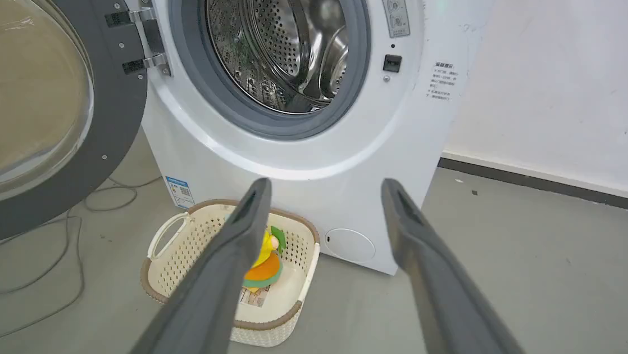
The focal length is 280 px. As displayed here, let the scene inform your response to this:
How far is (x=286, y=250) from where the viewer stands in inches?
24.20

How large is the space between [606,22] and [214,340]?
987mm

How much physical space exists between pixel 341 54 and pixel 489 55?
15.91 inches

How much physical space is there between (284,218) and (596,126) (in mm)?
911

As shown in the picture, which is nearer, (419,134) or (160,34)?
(419,134)

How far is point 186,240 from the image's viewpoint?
0.593m

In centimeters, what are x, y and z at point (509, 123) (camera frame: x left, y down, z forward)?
(-59.2, -16.2, 80.6)

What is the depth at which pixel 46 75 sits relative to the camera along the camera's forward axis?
359 mm

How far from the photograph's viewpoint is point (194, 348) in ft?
0.182

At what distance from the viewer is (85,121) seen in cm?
39.6

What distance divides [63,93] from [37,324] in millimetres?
507

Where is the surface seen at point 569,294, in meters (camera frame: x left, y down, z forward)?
(-0.604, 0.279, 0.615)

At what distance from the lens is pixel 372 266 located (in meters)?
0.628

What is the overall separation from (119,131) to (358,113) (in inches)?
16.21

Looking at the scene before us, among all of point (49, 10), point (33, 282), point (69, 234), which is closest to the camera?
point (49, 10)

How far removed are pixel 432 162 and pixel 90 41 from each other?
0.543 metres

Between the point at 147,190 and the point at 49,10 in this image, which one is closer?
the point at 49,10

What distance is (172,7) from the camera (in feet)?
1.420

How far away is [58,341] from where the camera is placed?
0.529m

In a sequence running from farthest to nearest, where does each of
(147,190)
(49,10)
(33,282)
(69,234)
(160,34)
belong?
1. (147,190)
2. (69,234)
3. (33,282)
4. (160,34)
5. (49,10)

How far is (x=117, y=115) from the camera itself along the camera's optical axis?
466 millimetres

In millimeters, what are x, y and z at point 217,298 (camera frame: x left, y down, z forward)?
(23, 29, 66)

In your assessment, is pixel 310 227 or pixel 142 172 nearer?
pixel 310 227
